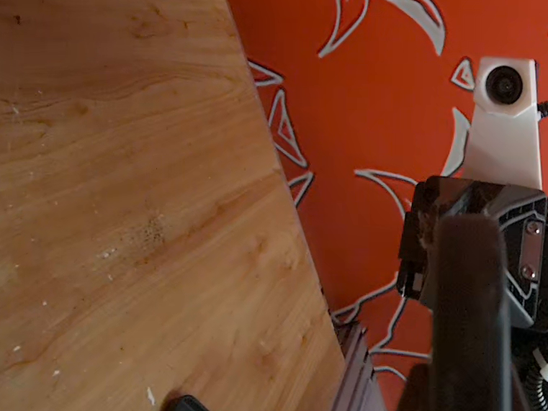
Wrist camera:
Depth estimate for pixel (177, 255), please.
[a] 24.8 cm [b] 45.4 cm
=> [b]
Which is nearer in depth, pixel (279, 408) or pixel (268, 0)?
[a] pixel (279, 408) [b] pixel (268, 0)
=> [a]
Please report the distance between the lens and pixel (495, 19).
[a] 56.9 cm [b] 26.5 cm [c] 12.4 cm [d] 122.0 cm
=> [a]
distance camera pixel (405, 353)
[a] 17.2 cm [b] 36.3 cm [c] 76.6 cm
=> [c]
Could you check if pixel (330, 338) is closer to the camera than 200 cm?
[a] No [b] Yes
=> [b]
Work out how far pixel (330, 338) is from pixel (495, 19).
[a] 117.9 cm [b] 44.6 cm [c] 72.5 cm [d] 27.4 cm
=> [b]
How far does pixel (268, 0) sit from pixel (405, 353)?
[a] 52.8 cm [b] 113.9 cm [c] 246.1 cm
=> [a]
